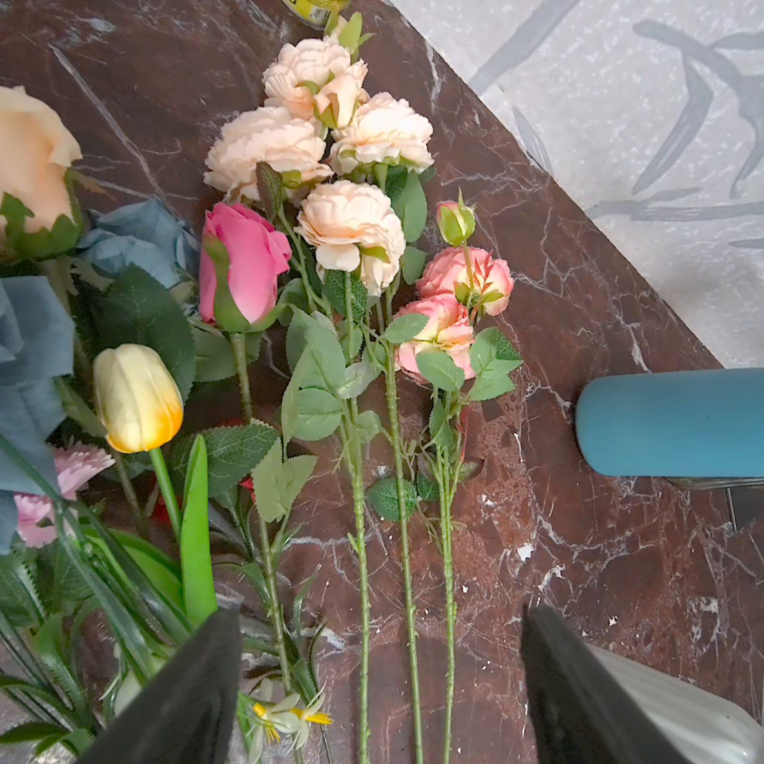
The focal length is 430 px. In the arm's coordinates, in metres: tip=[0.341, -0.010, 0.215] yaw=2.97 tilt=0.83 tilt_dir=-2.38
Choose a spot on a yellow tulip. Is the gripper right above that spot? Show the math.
Yellow tulip: pixel (137, 391)
Where the gripper would land: (202, 523)
Gap right in the picture: about -0.044 m
Gap up in the picture: about 0.061 m
Picture right, in the arm's axes = (cos(yaw), sin(yaw)) = (cos(2.97), sin(2.97)) = (-0.985, 0.171)
Picture up, in the arm's axes = (-sin(yaw), cos(yaw)) = (-0.171, -0.985)
Move = gap right * picture right + gap up * picture up = -0.044 * (-0.985, 0.171) + 0.061 * (-0.171, -0.985) = (0.033, -0.068) m
Goal = tip + move = (0.341, -0.010) + (0.033, -0.068) = (0.374, -0.078) m
Length of the move = sqrt(0.033^2 + (-0.068)^2) = 0.076 m
Lined up (within 0.02 m)? 0.076 >= 0.02, so no
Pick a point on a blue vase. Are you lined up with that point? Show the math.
Blue vase: pixel (727, 421)
Where the gripper would land: (202, 523)
Gap right in the picture: about 0.366 m
Gap up in the picture: about 0.063 m
Picture right, in the arm's axes = (cos(yaw), sin(yaw)) = (cos(2.97), sin(2.97)) = (-0.985, 0.171)
Picture up, in the arm's axes = (-sin(yaw), cos(yaw)) = (-0.171, -0.985)
Move = gap right * picture right + gap up * picture up = 0.366 * (-0.985, 0.171) + 0.063 * (-0.171, -0.985) = (-0.371, 0.001) m
Goal = tip + move = (0.341, -0.010) + (-0.371, 0.001) = (-0.030, -0.009) m
Length of the move = sqrt((-0.371)^2 + 0.001^2) = 0.371 m
Lined up (within 0.02 m)? 0.371 >= 0.02, so no
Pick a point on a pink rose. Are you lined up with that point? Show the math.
Pink rose: pixel (464, 272)
Where the gripper would land: (202, 523)
Gap right in the picture: about 0.170 m
Gap up in the picture: about 0.168 m
Picture right, in the arm's axes = (cos(yaw), sin(yaw)) = (cos(2.97), sin(2.97)) = (-0.985, 0.171)
Picture up, in the arm's axes = (-sin(yaw), cos(yaw)) = (-0.171, -0.985)
Move = gap right * picture right + gap up * picture up = 0.170 * (-0.985, 0.171) + 0.168 * (-0.171, -0.985) = (-0.196, -0.136) m
Goal = tip + move = (0.341, -0.010) + (-0.196, -0.136) = (0.145, -0.146) m
Length of the move = sqrt((-0.196)^2 + (-0.136)^2) = 0.239 m
Lined up (within 0.02 m)? 0.239 >= 0.02, so no
